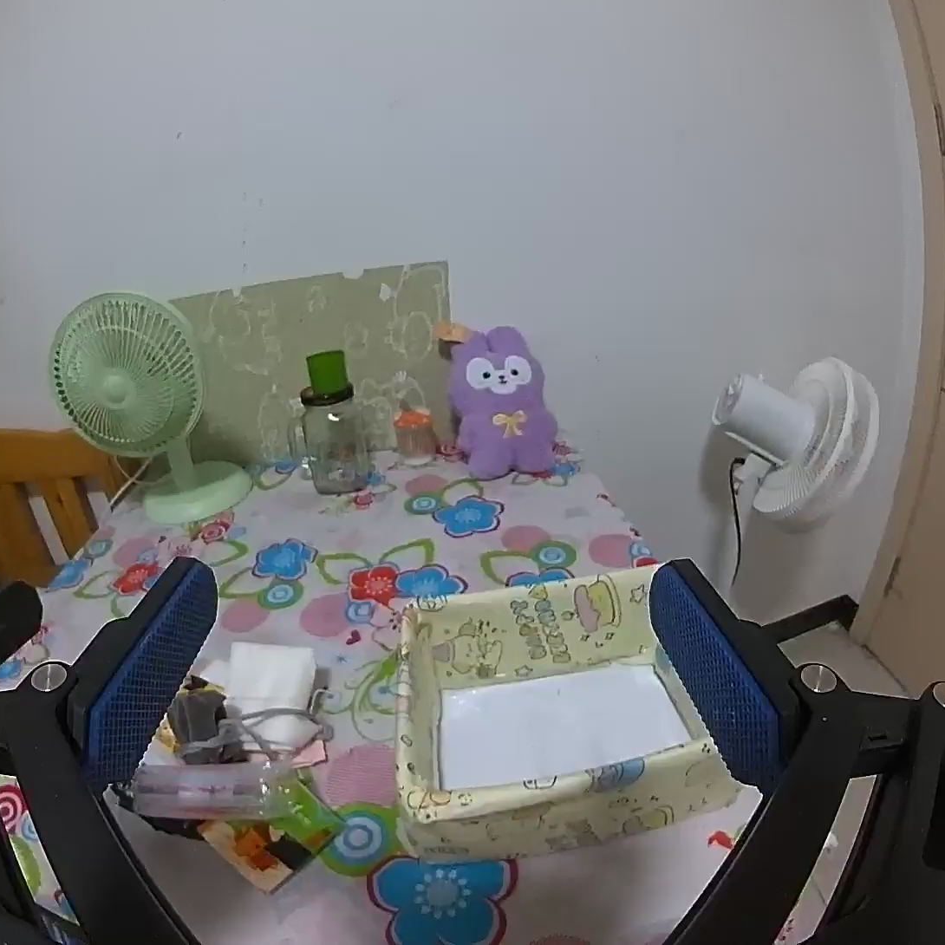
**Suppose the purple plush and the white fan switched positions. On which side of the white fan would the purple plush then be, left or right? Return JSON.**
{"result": "right"}

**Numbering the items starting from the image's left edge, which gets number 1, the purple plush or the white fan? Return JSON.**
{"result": "the purple plush"}

